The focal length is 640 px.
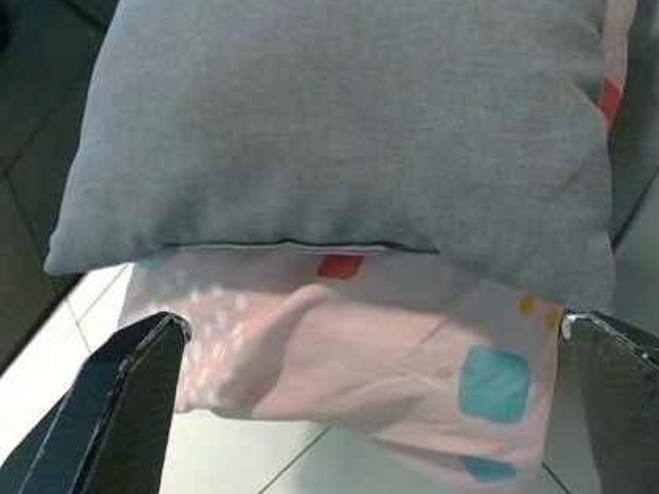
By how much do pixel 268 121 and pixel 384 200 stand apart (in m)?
0.088

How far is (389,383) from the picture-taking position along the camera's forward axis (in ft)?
1.404

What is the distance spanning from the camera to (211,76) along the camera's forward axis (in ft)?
1.252

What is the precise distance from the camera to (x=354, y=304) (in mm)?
425

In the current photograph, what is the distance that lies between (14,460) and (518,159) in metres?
0.262

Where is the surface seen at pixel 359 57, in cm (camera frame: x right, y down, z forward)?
(1.6, -10.2, 34.2)

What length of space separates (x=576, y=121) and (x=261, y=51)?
0.178m

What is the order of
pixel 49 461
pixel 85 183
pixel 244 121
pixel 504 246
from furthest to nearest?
pixel 85 183 → pixel 244 121 → pixel 504 246 → pixel 49 461

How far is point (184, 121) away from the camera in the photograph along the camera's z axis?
1.279ft

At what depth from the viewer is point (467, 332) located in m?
0.410

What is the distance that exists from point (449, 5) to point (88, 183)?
263 mm

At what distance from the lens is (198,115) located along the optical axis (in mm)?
385

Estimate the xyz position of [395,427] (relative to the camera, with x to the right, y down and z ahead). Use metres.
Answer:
(0.045, 0.122, 0.431)

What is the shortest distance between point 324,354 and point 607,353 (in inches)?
13.76

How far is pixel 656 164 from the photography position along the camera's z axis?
47.7 centimetres

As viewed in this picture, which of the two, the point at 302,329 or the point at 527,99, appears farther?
the point at 302,329

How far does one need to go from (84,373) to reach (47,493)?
0.019 meters

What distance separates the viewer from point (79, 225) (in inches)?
17.42

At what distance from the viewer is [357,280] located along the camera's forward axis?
42.3cm

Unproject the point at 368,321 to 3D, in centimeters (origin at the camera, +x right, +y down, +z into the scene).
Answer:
(2.7, 4.9, 42.6)

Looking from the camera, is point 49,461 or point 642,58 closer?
point 49,461

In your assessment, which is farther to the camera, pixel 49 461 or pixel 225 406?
pixel 225 406

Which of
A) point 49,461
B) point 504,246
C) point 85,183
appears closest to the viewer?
point 49,461
